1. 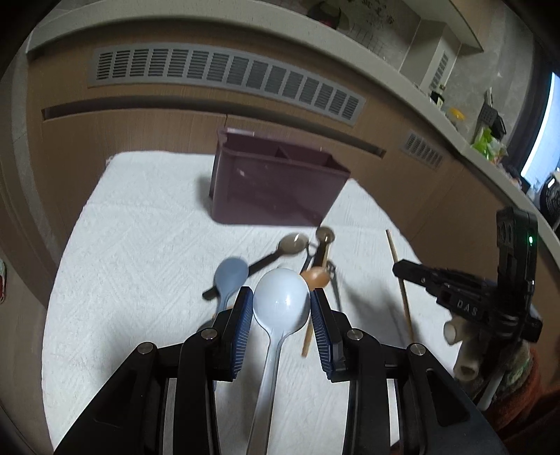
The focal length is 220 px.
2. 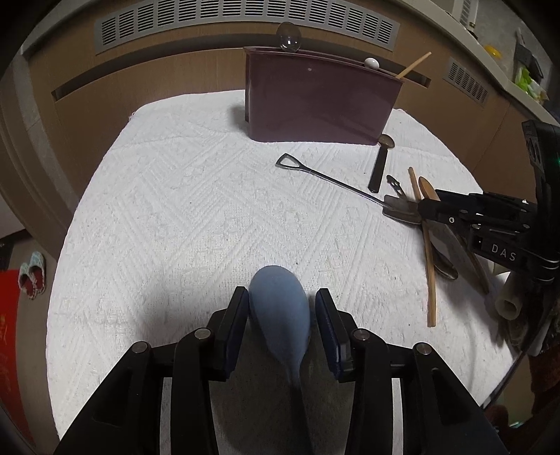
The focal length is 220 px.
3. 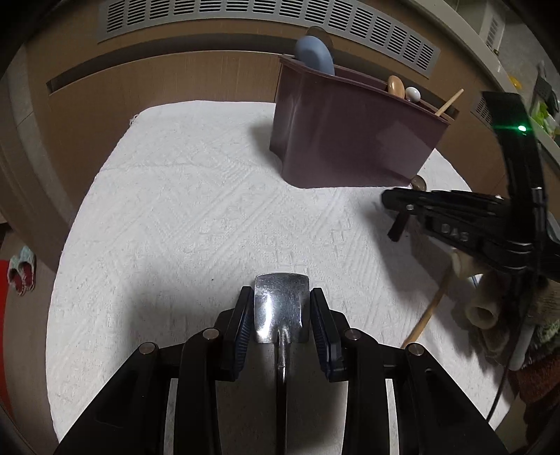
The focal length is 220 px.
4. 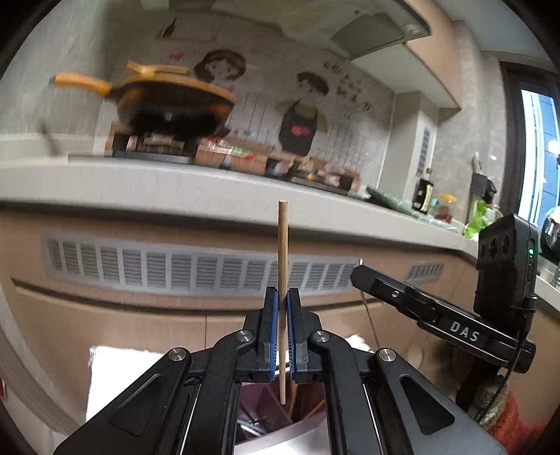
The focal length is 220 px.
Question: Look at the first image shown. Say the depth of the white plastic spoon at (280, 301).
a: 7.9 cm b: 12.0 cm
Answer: b

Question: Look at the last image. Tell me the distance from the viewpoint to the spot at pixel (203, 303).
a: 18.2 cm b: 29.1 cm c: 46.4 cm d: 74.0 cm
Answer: b

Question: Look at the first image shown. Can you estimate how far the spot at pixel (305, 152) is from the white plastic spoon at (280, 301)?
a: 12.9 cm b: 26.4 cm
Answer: b

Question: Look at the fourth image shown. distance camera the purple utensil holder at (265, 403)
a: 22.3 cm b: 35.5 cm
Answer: a

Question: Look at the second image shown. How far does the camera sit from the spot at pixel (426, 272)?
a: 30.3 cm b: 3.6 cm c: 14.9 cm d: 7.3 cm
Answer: c

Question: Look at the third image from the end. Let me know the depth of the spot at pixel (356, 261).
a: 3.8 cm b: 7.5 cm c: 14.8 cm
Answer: c

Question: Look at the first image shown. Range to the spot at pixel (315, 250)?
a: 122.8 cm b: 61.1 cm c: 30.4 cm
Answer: c

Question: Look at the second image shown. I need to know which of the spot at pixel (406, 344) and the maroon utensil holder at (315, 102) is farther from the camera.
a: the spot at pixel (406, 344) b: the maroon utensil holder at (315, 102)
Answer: b

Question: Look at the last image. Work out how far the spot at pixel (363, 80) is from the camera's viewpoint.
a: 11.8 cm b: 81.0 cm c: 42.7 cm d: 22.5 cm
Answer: b

